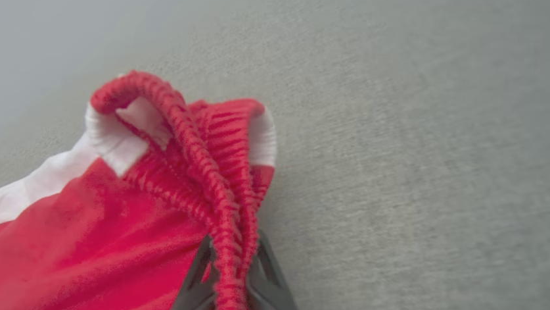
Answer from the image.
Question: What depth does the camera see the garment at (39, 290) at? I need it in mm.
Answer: 119 millimeters

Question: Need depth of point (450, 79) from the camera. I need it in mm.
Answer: 130 millimeters

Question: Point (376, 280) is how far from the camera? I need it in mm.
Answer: 93 millimeters

